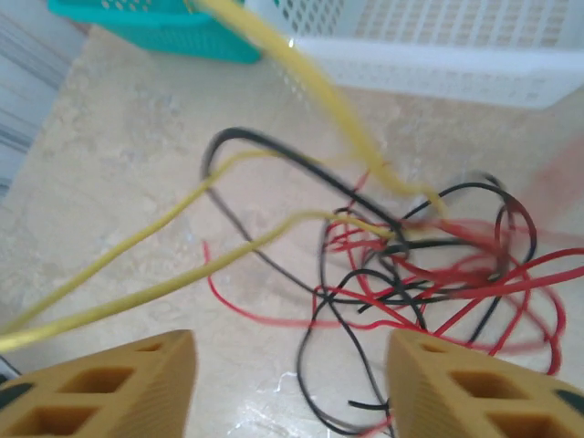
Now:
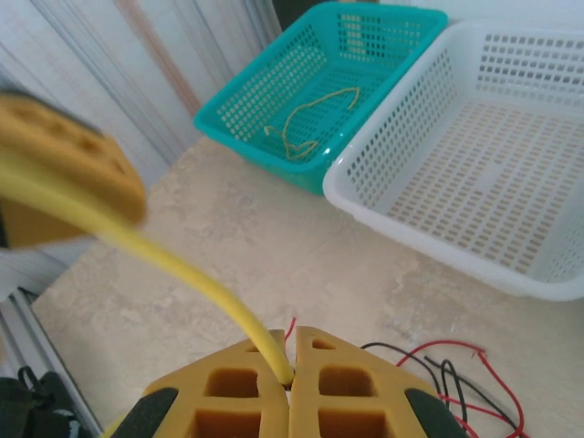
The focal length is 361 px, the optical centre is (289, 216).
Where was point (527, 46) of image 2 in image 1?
out of view
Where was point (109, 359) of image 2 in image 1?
[57, 340]
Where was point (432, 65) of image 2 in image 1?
out of view
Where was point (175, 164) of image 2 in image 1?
[64, 86]
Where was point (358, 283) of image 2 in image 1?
[329, 157]
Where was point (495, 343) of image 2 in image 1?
[524, 177]
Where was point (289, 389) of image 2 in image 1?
on the gripper
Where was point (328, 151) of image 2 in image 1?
out of view
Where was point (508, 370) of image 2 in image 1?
[548, 206]
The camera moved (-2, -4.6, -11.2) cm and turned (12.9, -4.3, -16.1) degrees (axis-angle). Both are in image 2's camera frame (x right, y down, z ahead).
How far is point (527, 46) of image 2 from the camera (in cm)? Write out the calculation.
Same point in image 1: out of view, so can't triangulate
Depth ≈ 46.2 cm
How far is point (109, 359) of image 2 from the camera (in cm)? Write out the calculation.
Same point in image 1: (57, 340)
Lens distortion: small
With the camera's turn undone = (57, 340) rotated by (-12.9, 4.3, 16.1) degrees = (39, 358)
Shift in x = 39 - 109 = -70 px
Pixels from centre = 39 - 289 = -250 px
Depth = (focal length * move right - pixels from centre * move ahead) / shift = (361 * (-2) - (-250) * (-11.2)) / (-70) = (-722 - 2800) / (-70) = -3522 / (-70) = 50.3 cm
